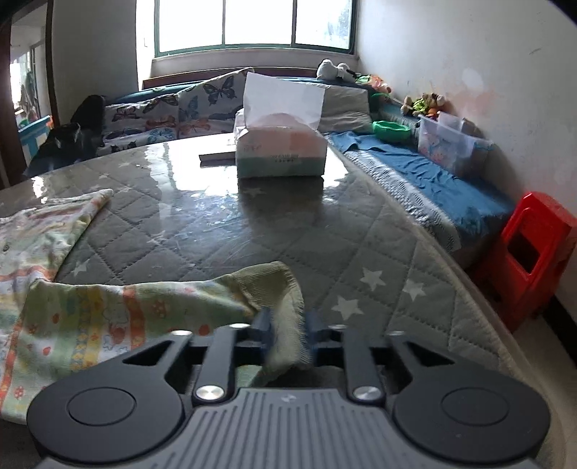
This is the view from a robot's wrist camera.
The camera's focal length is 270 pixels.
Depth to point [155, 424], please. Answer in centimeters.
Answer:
Looks like 4 cm.
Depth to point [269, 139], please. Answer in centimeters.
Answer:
Looks like 32 cm.
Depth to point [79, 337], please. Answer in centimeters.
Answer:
Looks like 15 cm.
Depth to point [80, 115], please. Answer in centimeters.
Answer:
Looks like 128 cm.
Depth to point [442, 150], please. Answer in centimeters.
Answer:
Looks like 126 cm.
